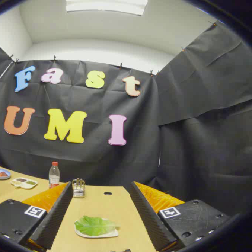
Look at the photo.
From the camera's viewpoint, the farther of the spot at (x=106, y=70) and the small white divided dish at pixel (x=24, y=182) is the spot at (x=106, y=70).
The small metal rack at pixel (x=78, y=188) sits 54.7 centimeters from the camera.
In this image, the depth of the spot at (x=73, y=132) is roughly 95.2 centimeters.
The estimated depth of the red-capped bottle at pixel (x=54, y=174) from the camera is 50.9 centimeters.
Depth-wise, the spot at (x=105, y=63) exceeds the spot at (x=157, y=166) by 20.0 centimeters.
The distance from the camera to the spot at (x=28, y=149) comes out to 75.4 centimeters.
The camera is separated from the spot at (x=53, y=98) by 94.2 centimeters.
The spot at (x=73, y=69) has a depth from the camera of 107.0 centimeters.
